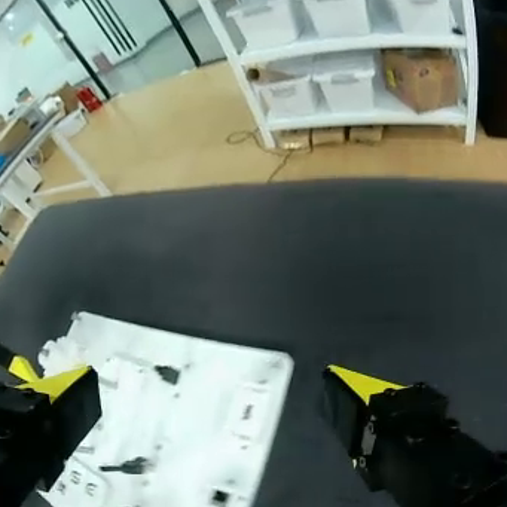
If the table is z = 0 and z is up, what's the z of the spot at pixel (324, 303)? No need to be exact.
0 in
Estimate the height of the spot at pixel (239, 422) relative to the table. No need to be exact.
1 in
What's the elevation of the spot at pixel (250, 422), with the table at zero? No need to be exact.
1 in
